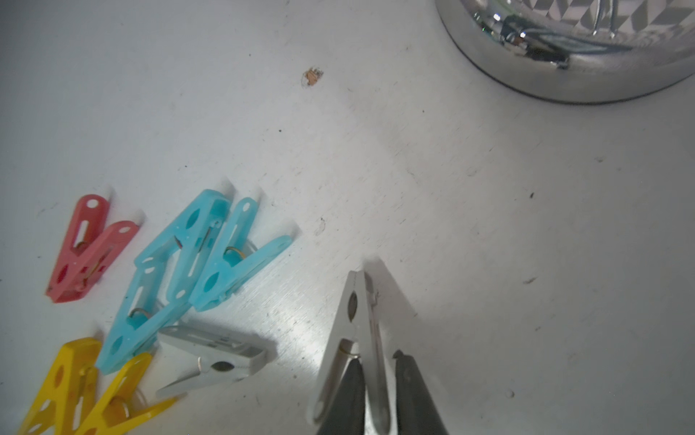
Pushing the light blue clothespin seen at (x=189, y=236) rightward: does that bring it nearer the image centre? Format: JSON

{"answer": "yes"}

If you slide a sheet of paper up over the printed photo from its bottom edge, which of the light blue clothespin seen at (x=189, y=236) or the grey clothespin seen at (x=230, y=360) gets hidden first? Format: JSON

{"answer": "the grey clothespin"}

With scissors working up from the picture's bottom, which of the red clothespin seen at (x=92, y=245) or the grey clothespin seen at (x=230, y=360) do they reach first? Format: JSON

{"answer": "the grey clothespin"}

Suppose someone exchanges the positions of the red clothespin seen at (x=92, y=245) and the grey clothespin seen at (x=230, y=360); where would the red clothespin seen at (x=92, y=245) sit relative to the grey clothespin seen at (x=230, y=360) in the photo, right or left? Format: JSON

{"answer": "right"}

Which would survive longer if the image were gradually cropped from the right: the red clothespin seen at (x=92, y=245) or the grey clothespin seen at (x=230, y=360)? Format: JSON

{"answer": "the red clothespin"}

